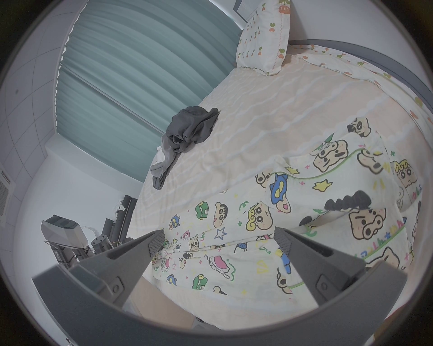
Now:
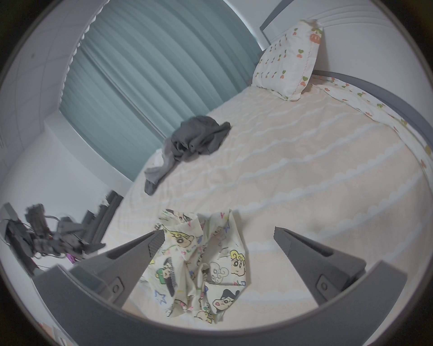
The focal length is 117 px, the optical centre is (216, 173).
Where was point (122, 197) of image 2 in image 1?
[136, 199]
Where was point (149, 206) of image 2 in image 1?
[159, 199]
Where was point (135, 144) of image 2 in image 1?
[138, 146]
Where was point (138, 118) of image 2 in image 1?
[135, 121]
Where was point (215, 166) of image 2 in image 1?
[208, 150]
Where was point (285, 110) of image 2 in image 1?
[266, 85]
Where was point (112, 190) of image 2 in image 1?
[126, 194]
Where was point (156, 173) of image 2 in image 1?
[160, 168]
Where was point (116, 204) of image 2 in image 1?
[133, 206]
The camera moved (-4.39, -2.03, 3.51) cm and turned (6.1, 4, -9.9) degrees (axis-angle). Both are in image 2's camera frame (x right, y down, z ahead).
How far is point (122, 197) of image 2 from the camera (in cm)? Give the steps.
Same point in image 1: (136, 199)
Lens distortion: too large to triangulate
Depth ≈ 205.1 cm
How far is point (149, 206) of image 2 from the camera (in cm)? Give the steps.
Same point in image 1: (159, 199)
Lens distortion: too large to triangulate
Depth ≈ 50.9 cm
